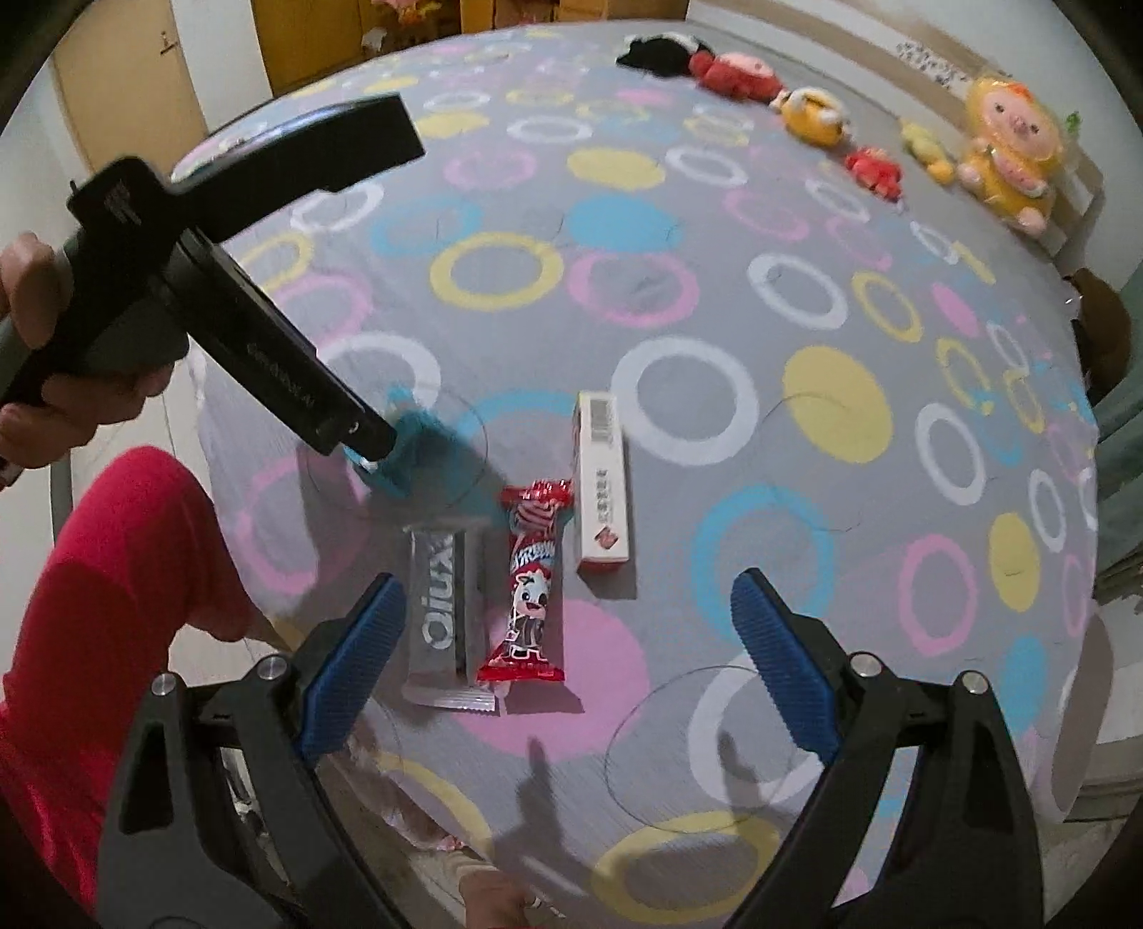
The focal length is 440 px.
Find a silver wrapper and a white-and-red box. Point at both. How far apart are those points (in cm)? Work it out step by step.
Silver wrapper: pixel (438, 614), depth ≈ 20.9 cm
White-and-red box: pixel (601, 486), depth ≈ 23.0 cm
Difference in the image plane ≈ 10.7 cm
Depth difference = 23.0 − 20.9 = 2.1 cm
Straight-line distance = √(difference in the image plane² + depth difference²) = √(10.7² + 2.1²) = 10.9 cm
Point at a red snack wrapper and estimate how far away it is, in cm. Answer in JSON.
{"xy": [527, 586], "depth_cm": 20.2}
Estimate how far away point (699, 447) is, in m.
0.281
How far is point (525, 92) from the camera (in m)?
0.543
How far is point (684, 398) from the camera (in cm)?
29.6
